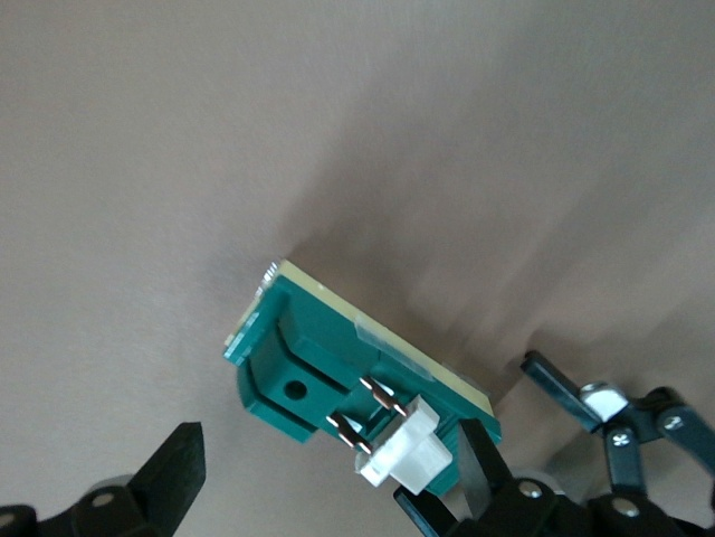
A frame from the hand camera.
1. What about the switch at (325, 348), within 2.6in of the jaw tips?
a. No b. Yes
b
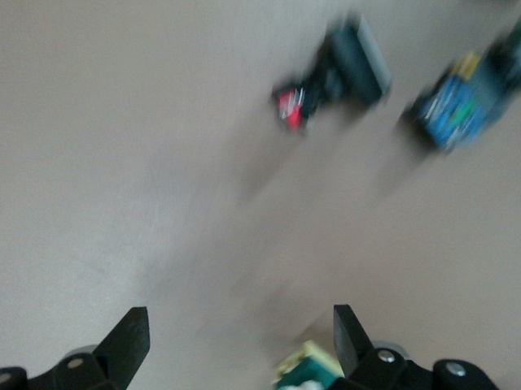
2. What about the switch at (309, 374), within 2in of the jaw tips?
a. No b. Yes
a
